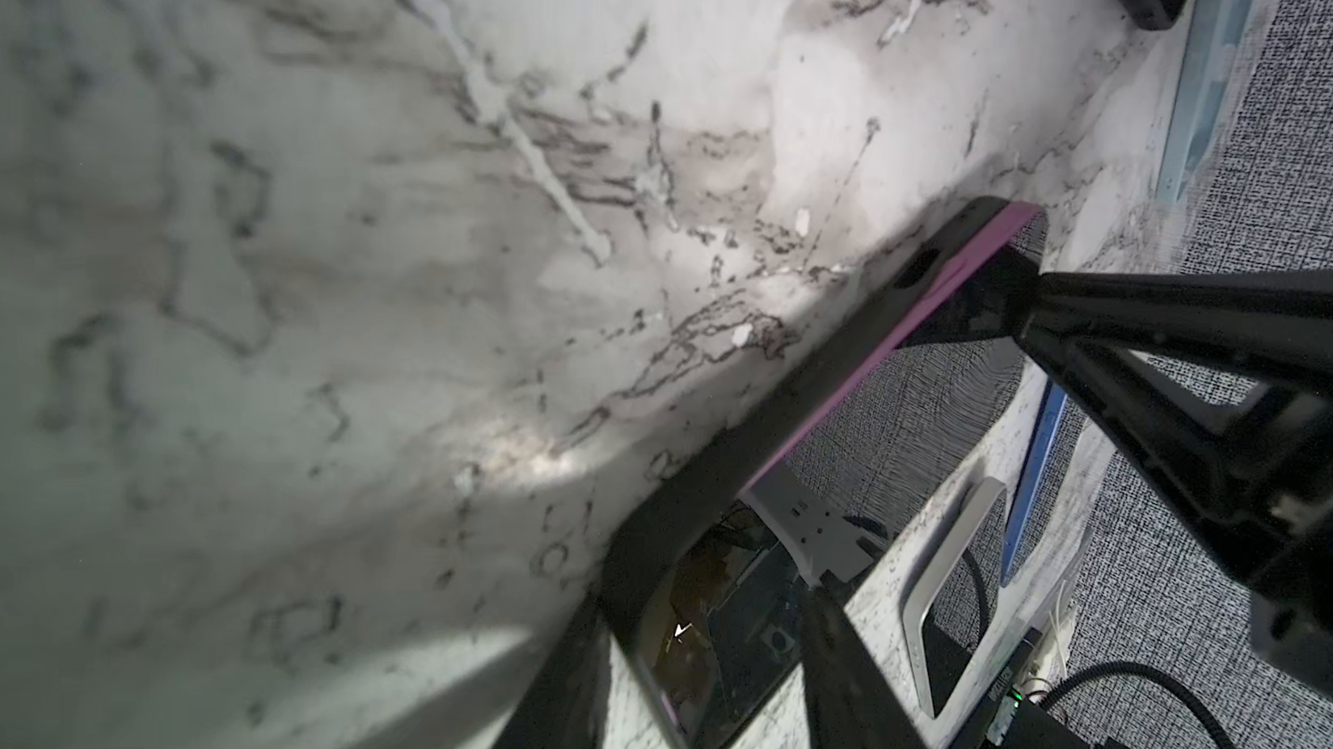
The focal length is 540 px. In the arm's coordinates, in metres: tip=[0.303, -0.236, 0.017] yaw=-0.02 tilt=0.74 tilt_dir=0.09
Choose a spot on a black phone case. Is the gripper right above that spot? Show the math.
Black phone case: pixel (820, 376)
Spot straight below the gripper: (688, 618)
Error right in the picture ≈ 0.042 m
Error up in the picture ≈ 0.028 m
Picture right, in the arm's axes = (cos(yaw), sin(yaw)) = (cos(-0.02), sin(-0.02)) = (1.000, -0.020)
Picture up, in the arm's axes = (-sin(yaw), cos(yaw)) = (0.020, 1.000)
Move = error right × picture right + error up × picture up = 0.042 × (1.000, -0.020) + 0.028 × (0.020, 1.000) = (0.043, 0.027) m
Target = tip + move = (0.303, -0.236) + (0.043, 0.027) = (0.346, -0.209) m
Length of the move = √(0.043² + 0.027²) = 0.051 m
Lined up (within 0.02 m)? 0.051 ≥ 0.02, so no
